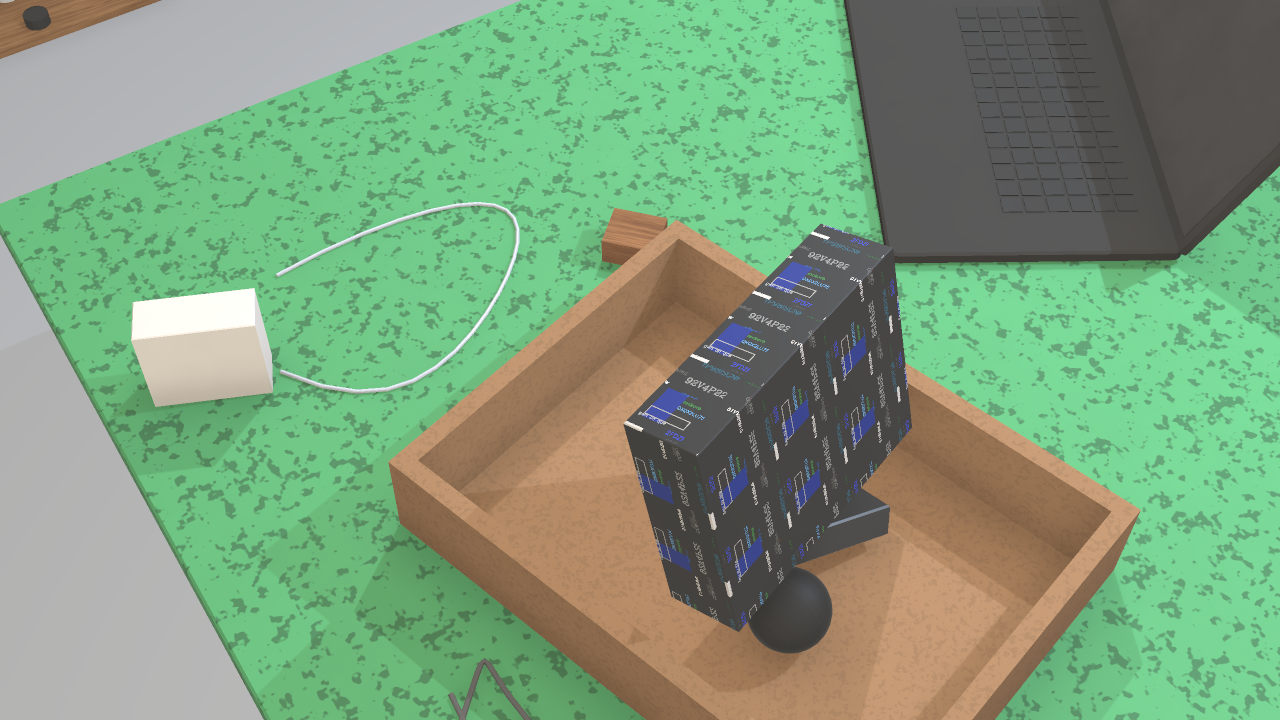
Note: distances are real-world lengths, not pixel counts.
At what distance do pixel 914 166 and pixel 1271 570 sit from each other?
439 mm

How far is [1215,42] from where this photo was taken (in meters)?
1.320

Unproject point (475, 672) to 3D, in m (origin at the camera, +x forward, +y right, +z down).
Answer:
(1.062, -0.108, 0.206)

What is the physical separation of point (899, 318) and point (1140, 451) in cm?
26.0

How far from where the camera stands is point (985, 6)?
1487 mm

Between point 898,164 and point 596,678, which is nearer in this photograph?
point 596,678

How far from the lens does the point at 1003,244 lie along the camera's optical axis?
1299 mm

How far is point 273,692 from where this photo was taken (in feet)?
3.464

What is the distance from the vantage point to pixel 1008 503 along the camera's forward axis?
1.134m

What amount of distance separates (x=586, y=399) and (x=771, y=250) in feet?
0.703

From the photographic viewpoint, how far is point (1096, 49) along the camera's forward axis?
4.765 ft

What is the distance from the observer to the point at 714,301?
1.232m

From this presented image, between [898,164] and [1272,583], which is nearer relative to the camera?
[1272,583]

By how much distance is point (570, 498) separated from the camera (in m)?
1.151

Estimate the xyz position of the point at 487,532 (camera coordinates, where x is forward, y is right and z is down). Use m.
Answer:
(1.047, -0.099, 0.112)

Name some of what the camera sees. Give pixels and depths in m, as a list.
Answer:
- block [629, 234]: 1.286 m

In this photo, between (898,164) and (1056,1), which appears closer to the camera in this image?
(898,164)

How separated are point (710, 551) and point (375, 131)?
23.18 inches
